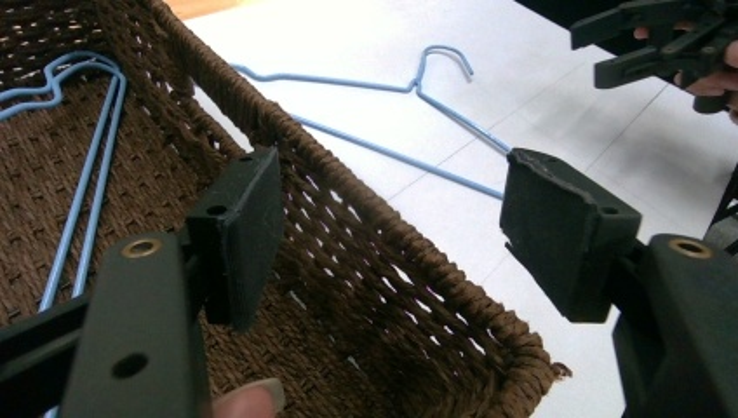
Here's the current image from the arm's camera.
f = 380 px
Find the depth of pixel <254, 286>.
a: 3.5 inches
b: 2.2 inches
a
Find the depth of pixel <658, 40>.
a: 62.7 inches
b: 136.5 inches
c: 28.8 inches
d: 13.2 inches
d
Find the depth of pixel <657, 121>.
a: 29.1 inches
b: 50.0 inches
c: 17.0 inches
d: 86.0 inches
c
